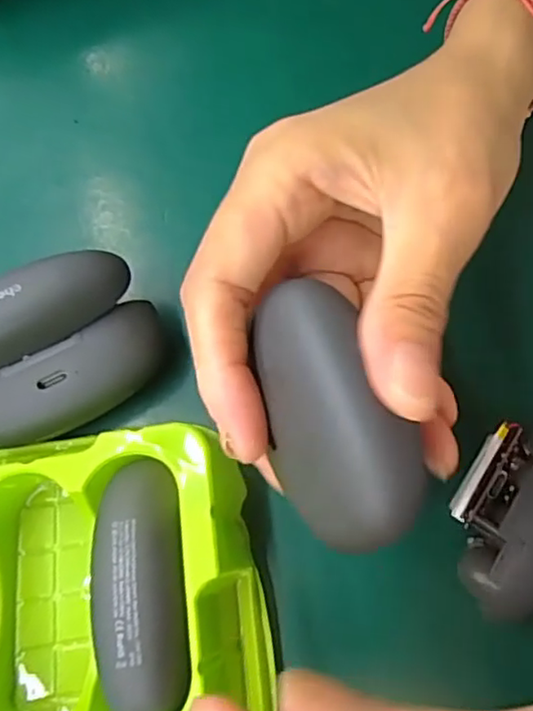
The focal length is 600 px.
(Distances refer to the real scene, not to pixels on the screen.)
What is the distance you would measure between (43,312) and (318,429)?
102 mm

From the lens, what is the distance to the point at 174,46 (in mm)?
346

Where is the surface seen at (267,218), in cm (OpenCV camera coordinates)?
(0.1, -3.7, 15.4)

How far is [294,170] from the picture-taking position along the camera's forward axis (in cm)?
15.3

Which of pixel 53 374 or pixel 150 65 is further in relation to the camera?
pixel 150 65

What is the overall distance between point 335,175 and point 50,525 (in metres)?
0.146

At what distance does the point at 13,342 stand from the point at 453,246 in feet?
0.462

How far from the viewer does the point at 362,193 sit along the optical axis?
0.512 feet

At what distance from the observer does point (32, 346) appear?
8.23 inches

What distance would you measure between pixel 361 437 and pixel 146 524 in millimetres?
76

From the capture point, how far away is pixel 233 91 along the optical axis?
0.386 meters

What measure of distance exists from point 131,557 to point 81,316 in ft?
0.248

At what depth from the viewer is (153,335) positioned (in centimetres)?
21.9

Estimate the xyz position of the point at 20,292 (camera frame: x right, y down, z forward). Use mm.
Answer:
(-72, -22, 199)

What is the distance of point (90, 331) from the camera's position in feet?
0.694

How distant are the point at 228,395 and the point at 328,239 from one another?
6.0 cm

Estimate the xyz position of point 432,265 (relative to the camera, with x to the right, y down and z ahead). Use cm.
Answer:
(4.1, -2.3, 14.0)

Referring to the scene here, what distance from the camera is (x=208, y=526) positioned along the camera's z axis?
0.616 feet

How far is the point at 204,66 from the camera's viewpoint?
0.364 metres
